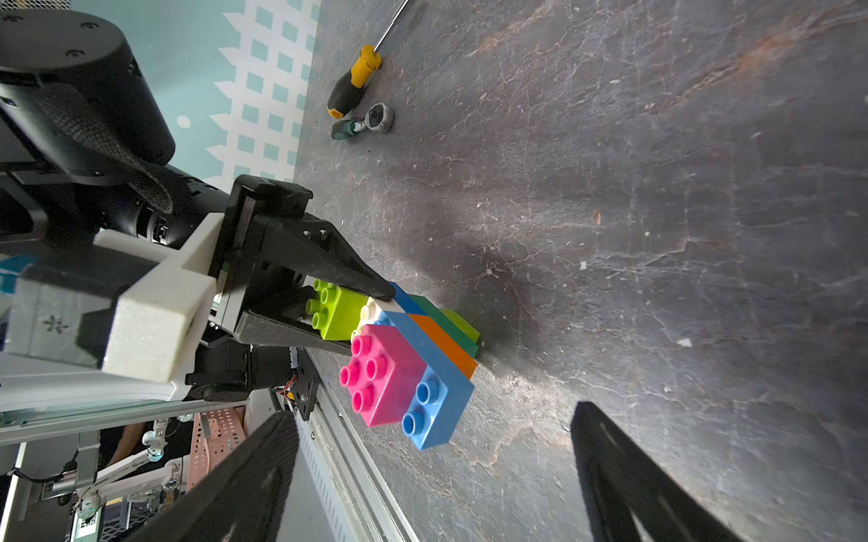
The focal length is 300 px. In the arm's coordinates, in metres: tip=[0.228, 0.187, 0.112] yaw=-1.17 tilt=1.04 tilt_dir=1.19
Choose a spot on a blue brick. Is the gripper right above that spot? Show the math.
Blue brick: pixel (444, 390)
Spot straight below the gripper: (428, 435)
Gap right in the image ≈ -0.027 m, ignoring height (the point only appears right of the landing spot because of the viewpoint)
Gap up in the image ≈ 0.006 m
Image right, in the arm's axes = (cos(yaw), sin(yaw)) = (cos(-1.17), sin(-1.17)) = (0.390, -0.921)
Image up, in the arm's axes = (-sin(yaw), cos(yaw)) = (0.921, 0.390)
Move = gap right × image right + gap up × image up = -0.027 × (0.390, -0.921) + 0.006 × (0.921, 0.390) = (-0.005, 0.027) m
Target = tip + move = (0.228, 0.187) + (-0.005, 0.027) = (0.223, 0.214) m
Distance to move = √((-0.005)² + 0.027²) = 0.027 m
Lined up (within 0.02 m)? 0.027 ≥ 0.02, so no
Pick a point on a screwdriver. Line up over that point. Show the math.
Screwdriver: pixel (348, 93)
Spot straight below the gripper: (428, 435)
Gap right in the image ≈ -0.261 m
Gap up in the image ≈ 0.310 m
Image right, in the arm's axes = (cos(yaw), sin(yaw)) = (cos(-1.17), sin(-1.17)) = (0.390, -0.921)
Image up, in the arm's axes = (-sin(yaw), cos(yaw)) = (0.921, 0.390)
Move = gap right × image right + gap up × image up = -0.261 × (0.390, -0.921) + 0.310 × (0.921, 0.390) = (0.184, 0.361) m
Target = tip + move = (0.228, 0.187) + (0.184, 0.361) = (0.412, 0.548) m
Distance to move = √(0.184² + 0.361²) = 0.405 m
Already lined up (within 0.02 m)? 0.405 ≥ 0.02, so no
